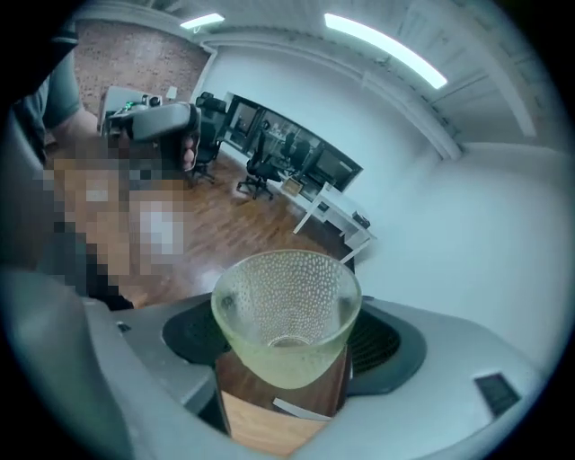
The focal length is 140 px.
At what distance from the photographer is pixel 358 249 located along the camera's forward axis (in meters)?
1.803

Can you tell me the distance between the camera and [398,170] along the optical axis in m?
1.884

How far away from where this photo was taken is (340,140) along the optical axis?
2126 millimetres

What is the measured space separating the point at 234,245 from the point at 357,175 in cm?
235.4

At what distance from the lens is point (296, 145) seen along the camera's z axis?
261.2cm

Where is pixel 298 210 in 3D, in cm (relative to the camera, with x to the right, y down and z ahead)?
(24.3, -29.1, 265.5)

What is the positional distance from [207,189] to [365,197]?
2.698 meters

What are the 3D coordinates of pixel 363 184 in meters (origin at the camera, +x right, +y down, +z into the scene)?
(1.414, -0.750, 2.258)

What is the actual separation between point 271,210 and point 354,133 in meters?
1.983

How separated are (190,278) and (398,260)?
2.112 metres

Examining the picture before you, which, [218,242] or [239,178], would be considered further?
[239,178]

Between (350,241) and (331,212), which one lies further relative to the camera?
(331,212)

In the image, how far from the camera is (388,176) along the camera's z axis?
2002 mm

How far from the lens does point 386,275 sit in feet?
4.394

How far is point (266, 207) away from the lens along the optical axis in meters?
2.217

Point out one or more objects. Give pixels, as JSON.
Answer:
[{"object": "cup", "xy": [286, 310]}]

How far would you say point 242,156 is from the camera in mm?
3187

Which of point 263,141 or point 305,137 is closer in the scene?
point 263,141
